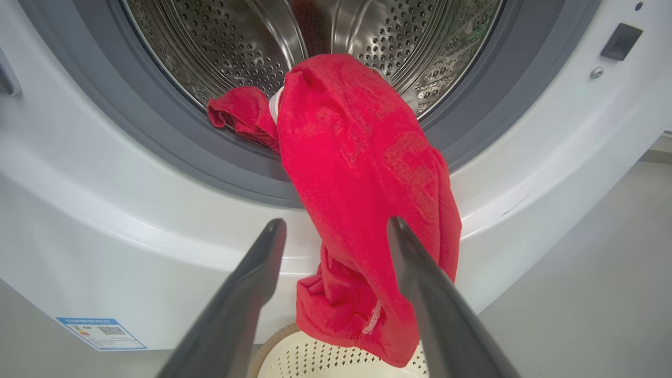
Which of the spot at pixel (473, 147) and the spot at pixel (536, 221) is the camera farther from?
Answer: the spot at pixel (536, 221)
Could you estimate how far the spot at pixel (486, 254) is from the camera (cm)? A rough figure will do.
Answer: 31cm
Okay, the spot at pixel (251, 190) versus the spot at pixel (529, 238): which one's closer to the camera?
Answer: the spot at pixel (251, 190)
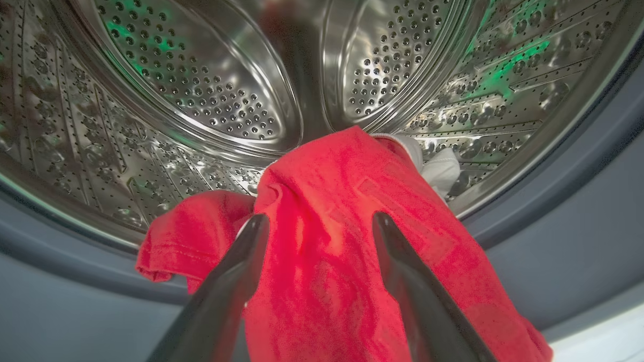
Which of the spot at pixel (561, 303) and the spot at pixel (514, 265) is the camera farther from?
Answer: the spot at pixel (514, 265)
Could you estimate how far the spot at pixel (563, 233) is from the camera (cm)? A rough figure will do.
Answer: 15cm
